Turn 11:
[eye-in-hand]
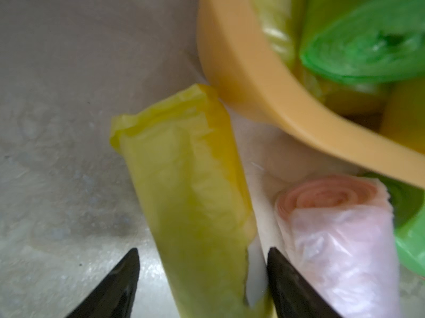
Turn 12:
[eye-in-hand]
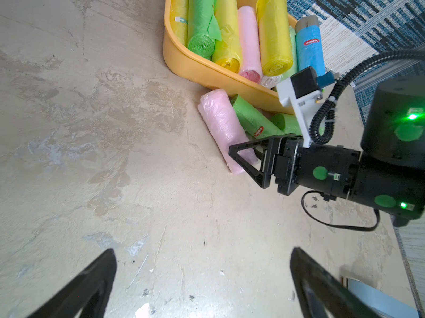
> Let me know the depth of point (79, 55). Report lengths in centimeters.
Roughly 24.0 centimeters from the viewpoint.
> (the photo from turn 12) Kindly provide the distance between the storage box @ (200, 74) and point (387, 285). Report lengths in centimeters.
It comes to 64.2 centimeters.
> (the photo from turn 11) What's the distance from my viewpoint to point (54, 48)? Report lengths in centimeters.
Roughly 8.2 centimeters.
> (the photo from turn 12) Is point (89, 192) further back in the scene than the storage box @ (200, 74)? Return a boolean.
false
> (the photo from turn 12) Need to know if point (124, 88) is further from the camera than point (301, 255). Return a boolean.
true
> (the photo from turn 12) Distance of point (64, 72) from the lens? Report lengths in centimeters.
It's about 22.6 centimeters away.
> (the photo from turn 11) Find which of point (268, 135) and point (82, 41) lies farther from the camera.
Farther: point (268, 135)
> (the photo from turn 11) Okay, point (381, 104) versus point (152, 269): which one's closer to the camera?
Point (381, 104), by the look of it.
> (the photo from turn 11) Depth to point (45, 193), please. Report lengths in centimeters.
Estimated at 8.9 centimeters.
